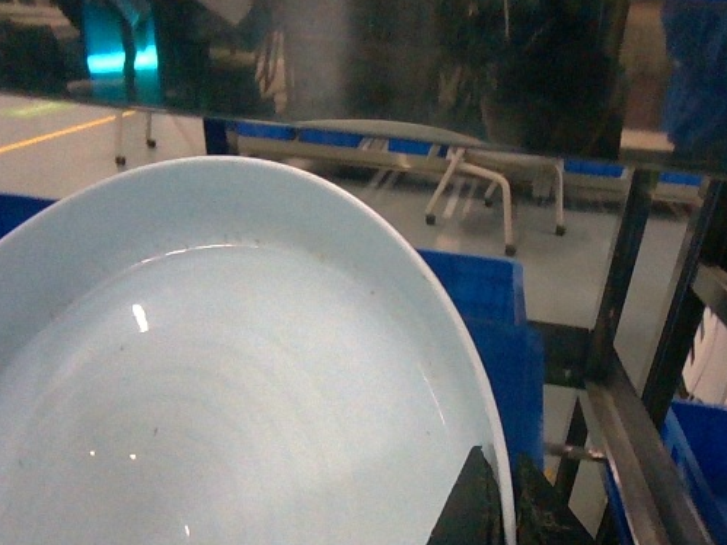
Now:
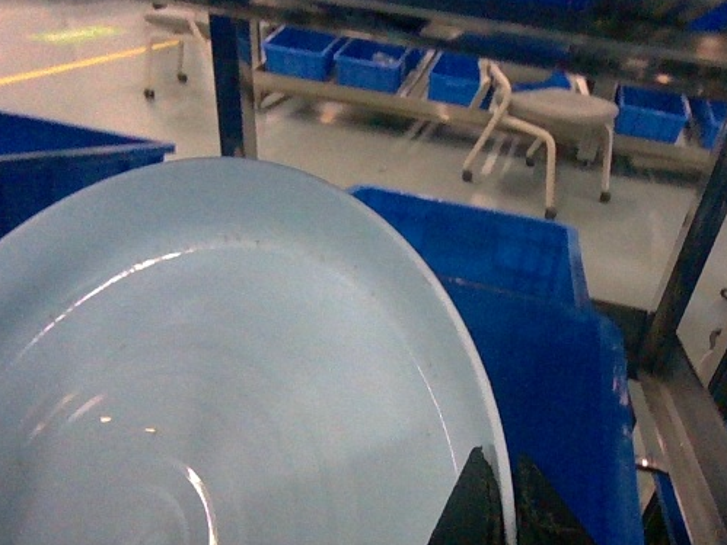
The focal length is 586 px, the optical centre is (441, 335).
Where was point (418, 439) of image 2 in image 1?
moved
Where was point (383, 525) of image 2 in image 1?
moved
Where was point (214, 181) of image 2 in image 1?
moved
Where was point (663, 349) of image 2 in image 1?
[604, 360]
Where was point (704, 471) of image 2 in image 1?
[635, 455]
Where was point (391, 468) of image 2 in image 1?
moved
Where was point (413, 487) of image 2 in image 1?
moved
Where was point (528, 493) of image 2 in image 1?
on the gripper
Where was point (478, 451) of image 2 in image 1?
on the gripper
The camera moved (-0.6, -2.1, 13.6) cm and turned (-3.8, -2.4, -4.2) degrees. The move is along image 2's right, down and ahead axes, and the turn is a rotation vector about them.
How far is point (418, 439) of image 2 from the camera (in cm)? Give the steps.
Match in image 1: it moved, so can't triangulate
Depth ≈ 10.9 cm
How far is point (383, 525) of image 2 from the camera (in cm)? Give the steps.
Match in image 1: it moved, so can't triangulate
Depth ≈ 10.9 cm
